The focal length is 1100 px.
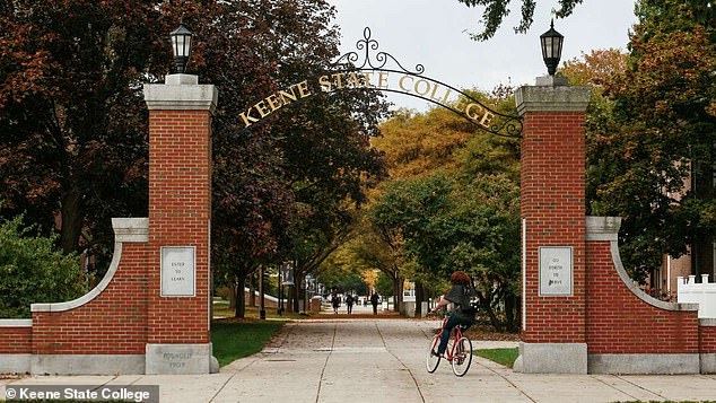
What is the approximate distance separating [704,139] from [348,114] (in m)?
12.8

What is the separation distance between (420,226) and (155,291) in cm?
1661

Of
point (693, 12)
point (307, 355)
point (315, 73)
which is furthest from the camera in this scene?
point (315, 73)

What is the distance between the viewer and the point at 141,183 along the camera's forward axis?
89.9 feet

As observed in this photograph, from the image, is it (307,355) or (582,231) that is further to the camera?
(307,355)

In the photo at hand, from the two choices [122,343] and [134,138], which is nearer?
[122,343]

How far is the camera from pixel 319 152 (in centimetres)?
3975

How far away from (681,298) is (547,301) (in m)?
7.32

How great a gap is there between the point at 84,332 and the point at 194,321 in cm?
186

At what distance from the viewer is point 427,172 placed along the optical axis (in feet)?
187

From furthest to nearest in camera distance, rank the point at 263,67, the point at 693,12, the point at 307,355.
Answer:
the point at 263,67 > the point at 307,355 > the point at 693,12

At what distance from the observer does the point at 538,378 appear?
17.8 metres

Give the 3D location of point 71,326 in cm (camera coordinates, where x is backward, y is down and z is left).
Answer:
(-1842, 209, 478)

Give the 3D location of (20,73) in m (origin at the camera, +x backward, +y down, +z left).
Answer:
(-24.05, -2.78, 7.35)

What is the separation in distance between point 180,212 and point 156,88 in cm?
213

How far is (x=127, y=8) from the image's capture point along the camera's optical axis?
25.9 metres

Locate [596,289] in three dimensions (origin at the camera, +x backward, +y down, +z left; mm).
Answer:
(-18781, 1499, -4066)

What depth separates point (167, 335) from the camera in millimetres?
18297

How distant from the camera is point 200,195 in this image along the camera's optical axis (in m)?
18.6

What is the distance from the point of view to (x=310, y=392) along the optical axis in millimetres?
15742

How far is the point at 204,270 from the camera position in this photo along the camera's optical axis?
1853cm

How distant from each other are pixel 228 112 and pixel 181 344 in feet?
33.8
